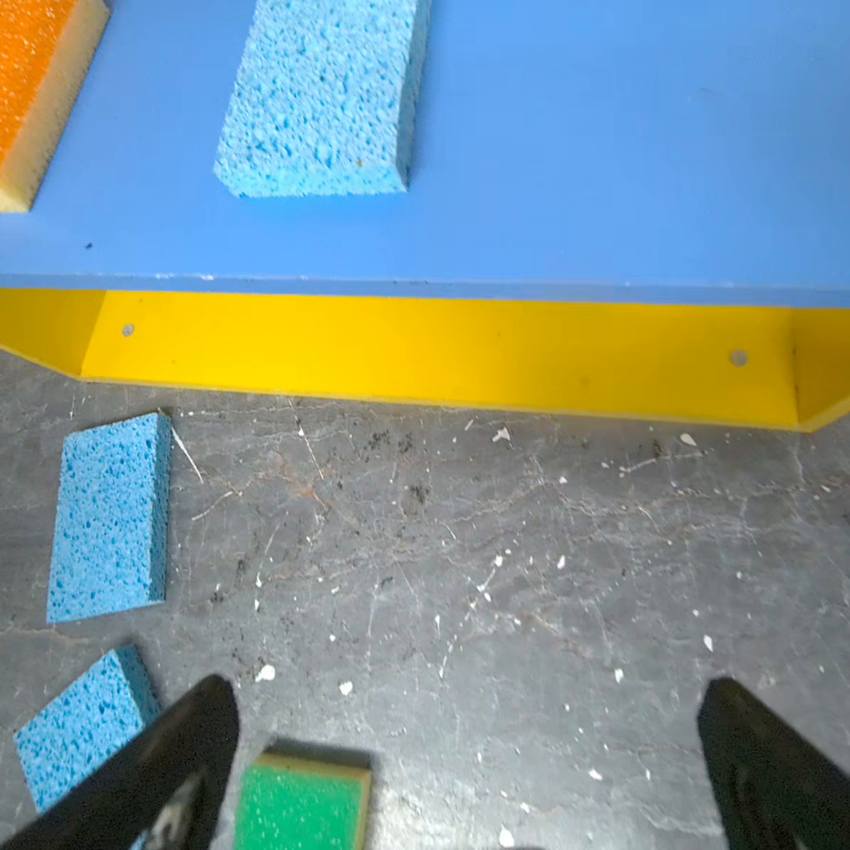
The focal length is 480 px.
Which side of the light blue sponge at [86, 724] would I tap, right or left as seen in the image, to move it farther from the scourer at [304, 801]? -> Right
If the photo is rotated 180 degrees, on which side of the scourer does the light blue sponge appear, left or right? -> Right
